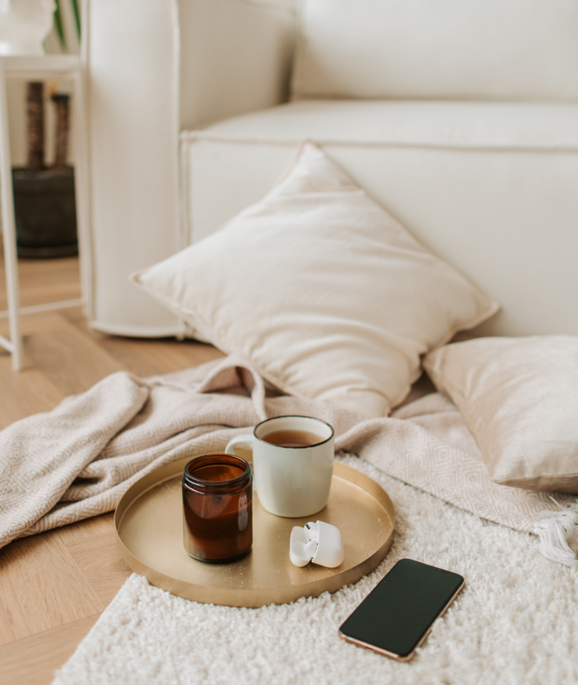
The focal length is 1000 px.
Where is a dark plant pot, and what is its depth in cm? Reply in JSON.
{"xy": [45, 212], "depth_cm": 264.7}
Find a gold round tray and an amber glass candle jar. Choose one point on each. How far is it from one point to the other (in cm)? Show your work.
Gold round tray: at (268, 547), depth ≈ 106.4 cm
Amber glass candle jar: at (217, 508), depth ≈ 100.5 cm
Gap across the image ≈ 7.3 cm
Depth gap = 106.4 - 100.5 = 5.9 cm
Total distance = √(gap across the image² + depth gap²) = √(7.3² + 5.9²) = 9.4 cm
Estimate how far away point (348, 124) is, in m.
1.674
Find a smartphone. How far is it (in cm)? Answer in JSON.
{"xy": [402, 608], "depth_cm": 98.5}
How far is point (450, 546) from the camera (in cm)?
110.7
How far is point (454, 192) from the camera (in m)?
1.559
